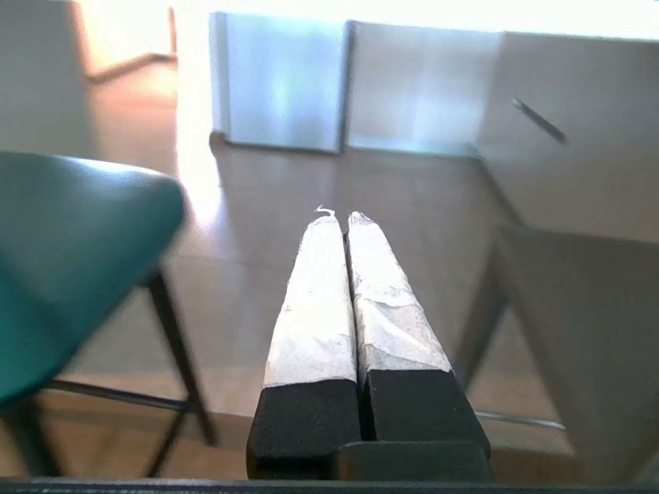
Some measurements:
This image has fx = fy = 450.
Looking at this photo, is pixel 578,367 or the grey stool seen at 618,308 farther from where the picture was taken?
The grey stool seen at 618,308 is further away.

